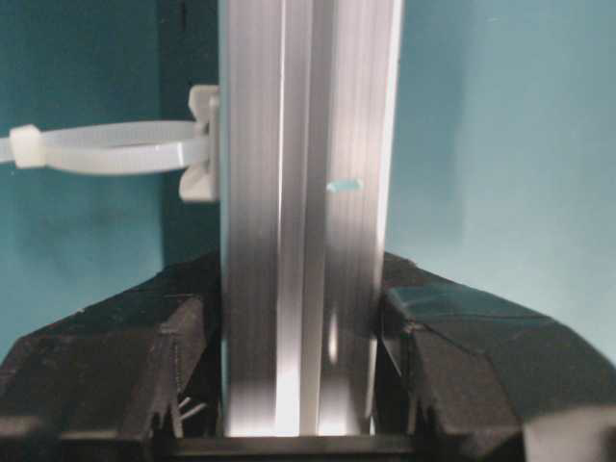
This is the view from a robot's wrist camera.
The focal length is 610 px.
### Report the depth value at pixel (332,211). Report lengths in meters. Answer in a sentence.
In this image, the depth of pixel (332,211) is roughly 0.113 m.

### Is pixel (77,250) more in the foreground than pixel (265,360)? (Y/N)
N

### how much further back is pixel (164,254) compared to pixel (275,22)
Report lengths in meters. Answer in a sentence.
Relative to pixel (275,22), pixel (164,254) is further back by 0.068 m.

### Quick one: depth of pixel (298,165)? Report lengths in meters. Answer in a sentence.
Seen from the camera, pixel (298,165) lies at a depth of 0.112 m.

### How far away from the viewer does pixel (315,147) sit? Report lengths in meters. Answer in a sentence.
Pixel (315,147) appears at a camera distance of 0.111 m.

